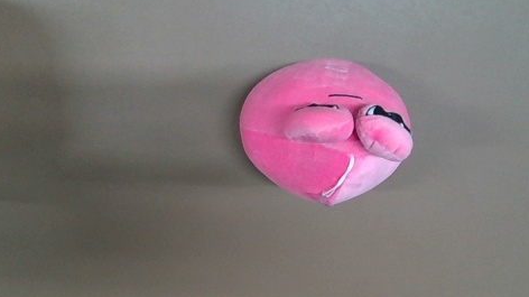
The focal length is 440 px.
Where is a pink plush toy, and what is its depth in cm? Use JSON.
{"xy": [325, 128], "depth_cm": 35.8}
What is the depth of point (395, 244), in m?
0.602
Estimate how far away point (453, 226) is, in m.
0.590
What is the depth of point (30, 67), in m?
0.535
